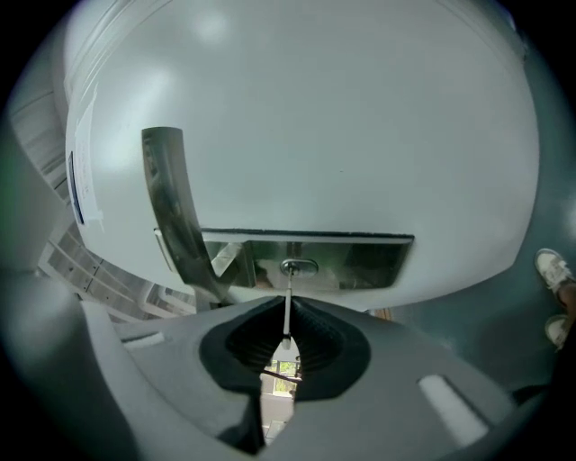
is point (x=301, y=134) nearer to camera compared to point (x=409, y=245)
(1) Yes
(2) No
1
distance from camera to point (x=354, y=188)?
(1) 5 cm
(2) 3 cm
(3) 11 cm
3
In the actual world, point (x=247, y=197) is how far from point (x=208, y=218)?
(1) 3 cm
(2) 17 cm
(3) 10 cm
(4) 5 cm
4
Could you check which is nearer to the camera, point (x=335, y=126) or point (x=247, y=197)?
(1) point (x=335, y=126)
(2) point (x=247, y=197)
1
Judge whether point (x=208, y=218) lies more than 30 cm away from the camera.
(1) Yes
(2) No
2
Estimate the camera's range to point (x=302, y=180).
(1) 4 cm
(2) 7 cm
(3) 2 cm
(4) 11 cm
4
